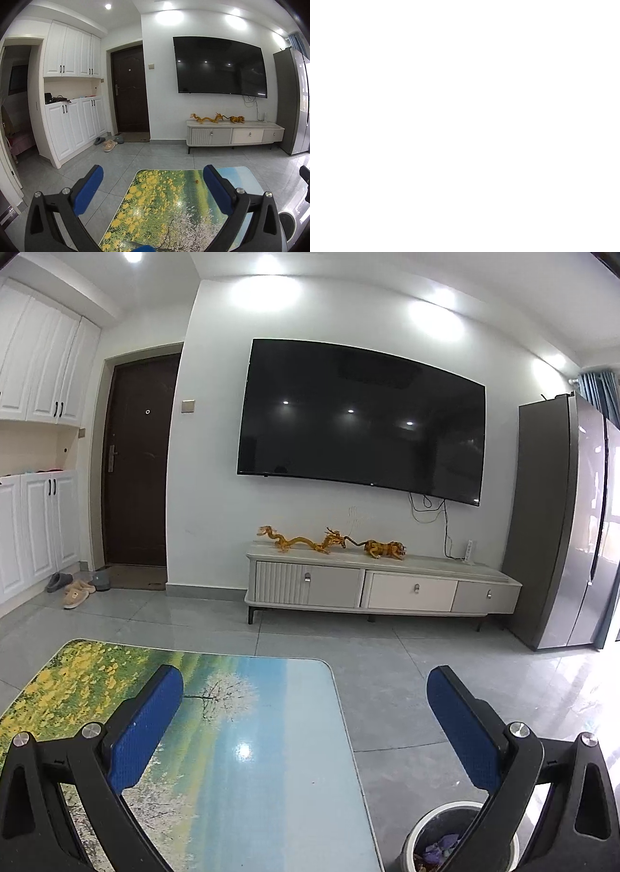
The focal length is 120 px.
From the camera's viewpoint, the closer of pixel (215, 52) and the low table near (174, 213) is the low table near (174, 213).
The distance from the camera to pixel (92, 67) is 2.0 m.
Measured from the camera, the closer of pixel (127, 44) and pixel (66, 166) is pixel (66, 166).
